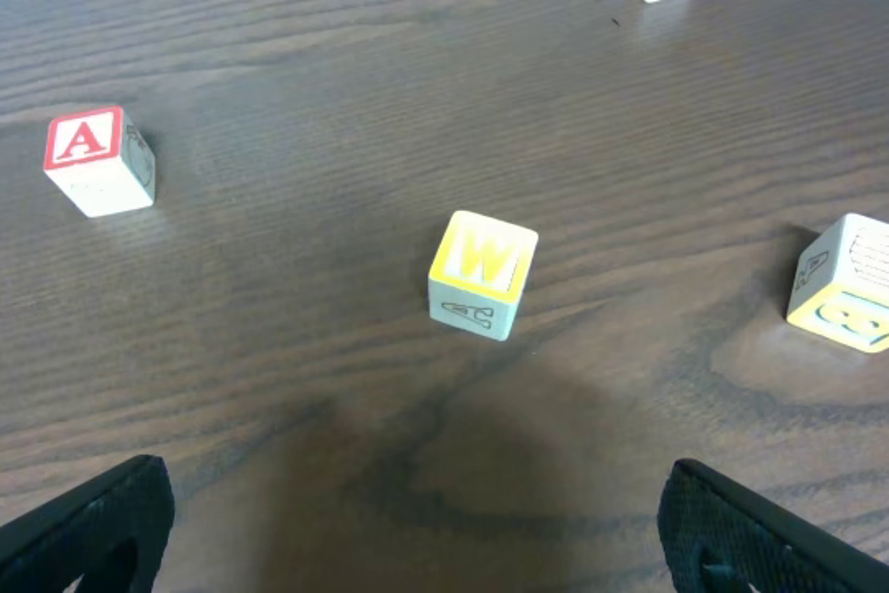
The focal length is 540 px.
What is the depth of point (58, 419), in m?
0.188
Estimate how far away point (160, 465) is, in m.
0.095
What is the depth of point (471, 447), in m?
0.178
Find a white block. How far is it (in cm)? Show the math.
Pixel: (861, 297)
Endpoints: (848, 344), (886, 225)
Span in pixels = sqrt((886 - 848)**2 + (344 - 225)**2) = 125 px
Physical span ~ 4.1 cm
Depth = focal length * physical span / span in pixels = 540 * 4.1 / 125 = 17.7 cm
